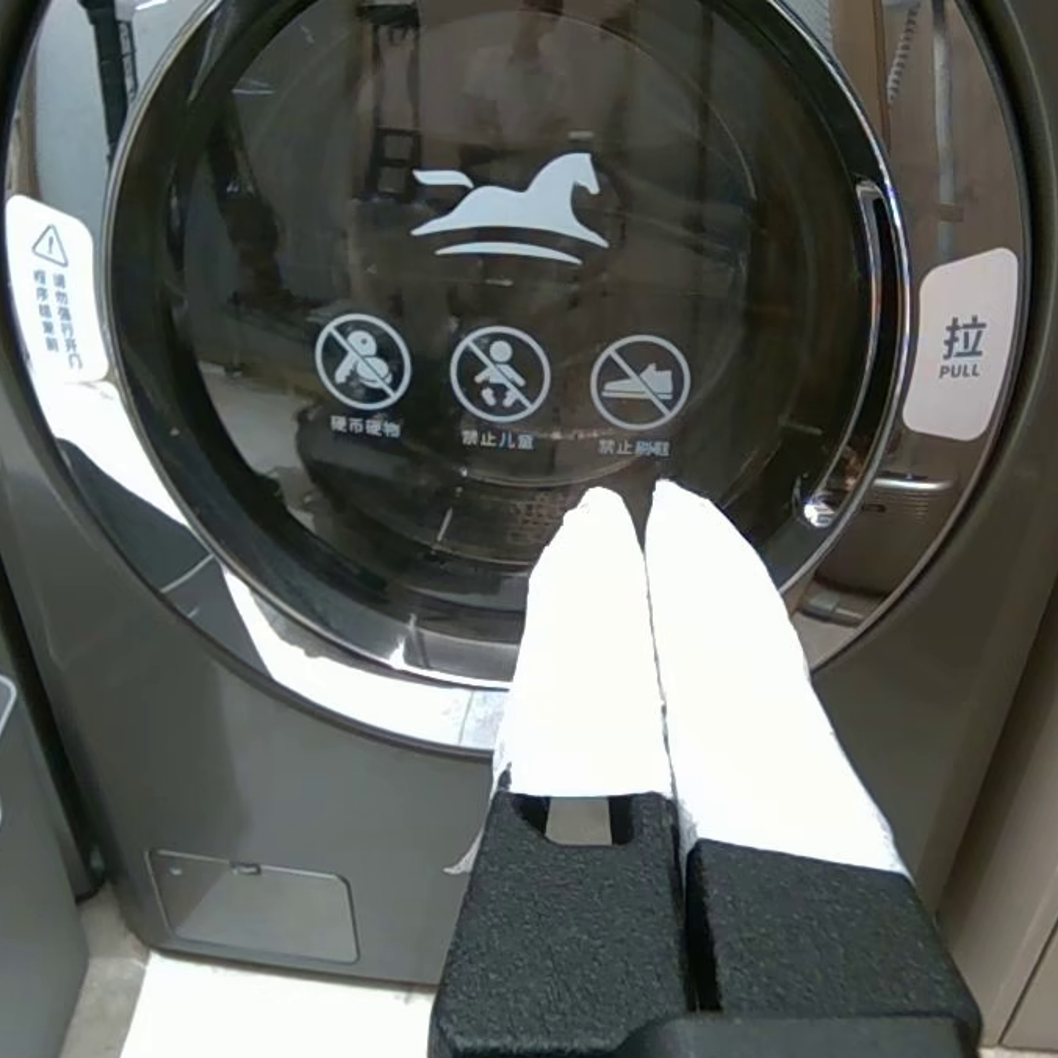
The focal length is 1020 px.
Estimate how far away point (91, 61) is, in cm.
47.6
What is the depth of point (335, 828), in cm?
75.2
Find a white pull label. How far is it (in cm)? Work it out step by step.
Pixel: (966, 318)
Edge pixels: (950, 437), (974, 256)
Span in the image = sqrt((974 - 950)^2 + (437 - 256)^2) = 183 px
True span: about 9.3 cm
Depth = focal length * true span / span in the image = 1020 * 9.3 / 183 = 51.8 cm
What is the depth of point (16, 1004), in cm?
71.9
